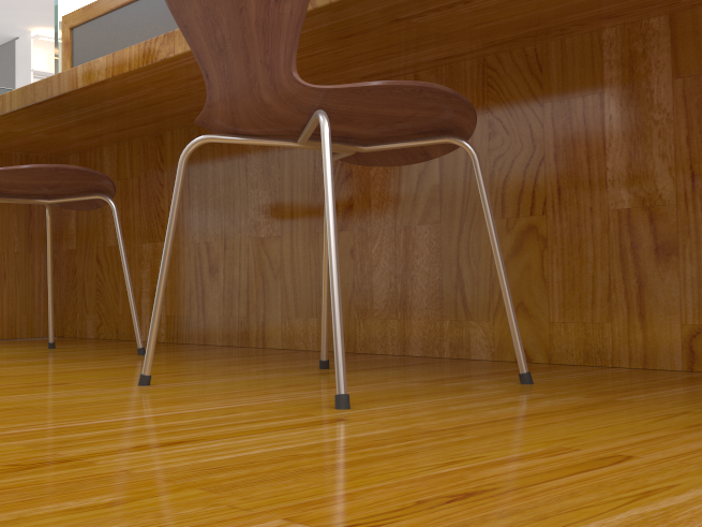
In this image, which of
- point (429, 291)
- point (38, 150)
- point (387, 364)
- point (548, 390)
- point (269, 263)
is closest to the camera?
point (548, 390)

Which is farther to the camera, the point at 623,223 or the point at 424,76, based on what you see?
the point at 424,76

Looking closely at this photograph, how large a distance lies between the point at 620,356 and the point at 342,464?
0.95 meters

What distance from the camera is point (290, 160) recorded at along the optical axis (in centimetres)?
214

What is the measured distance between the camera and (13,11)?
860 centimetres

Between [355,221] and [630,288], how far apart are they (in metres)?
0.63

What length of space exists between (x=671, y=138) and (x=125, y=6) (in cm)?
177

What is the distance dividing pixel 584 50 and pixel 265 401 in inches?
34.0

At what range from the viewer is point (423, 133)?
138cm

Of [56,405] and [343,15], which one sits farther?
[343,15]

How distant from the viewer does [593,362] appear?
5.27 ft

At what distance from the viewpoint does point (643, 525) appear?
548 mm

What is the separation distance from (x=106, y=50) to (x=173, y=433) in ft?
7.01

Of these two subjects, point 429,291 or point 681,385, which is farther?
point 429,291

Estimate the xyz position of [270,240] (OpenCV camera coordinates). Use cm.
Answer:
(-19, -5, 219)

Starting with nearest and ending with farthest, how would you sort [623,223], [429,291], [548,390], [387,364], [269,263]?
[548,390] < [623,223] < [387,364] < [429,291] < [269,263]

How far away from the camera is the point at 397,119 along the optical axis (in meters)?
1.27

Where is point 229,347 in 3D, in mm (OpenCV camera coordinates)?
(-290, 200, 2264)

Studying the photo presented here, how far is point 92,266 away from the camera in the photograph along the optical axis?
2760mm

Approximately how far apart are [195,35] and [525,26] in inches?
22.1

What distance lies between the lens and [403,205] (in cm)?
190

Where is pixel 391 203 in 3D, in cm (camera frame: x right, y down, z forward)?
(8, -12, 193)

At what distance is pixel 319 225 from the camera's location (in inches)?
81.7
